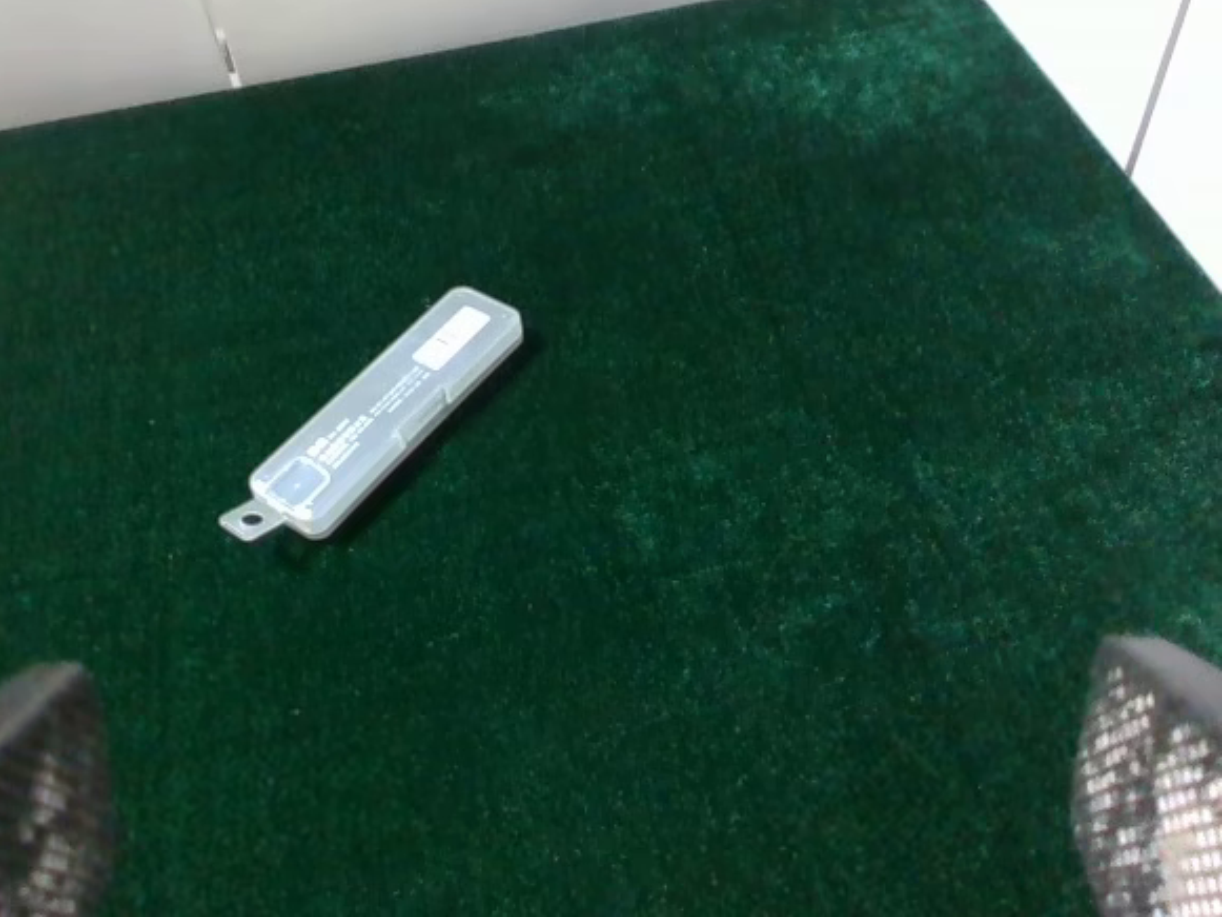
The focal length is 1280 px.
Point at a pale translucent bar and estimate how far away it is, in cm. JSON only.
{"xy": [375, 415], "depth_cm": 49.4}
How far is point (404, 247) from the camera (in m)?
0.582
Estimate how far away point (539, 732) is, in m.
0.421
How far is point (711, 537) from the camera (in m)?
0.468
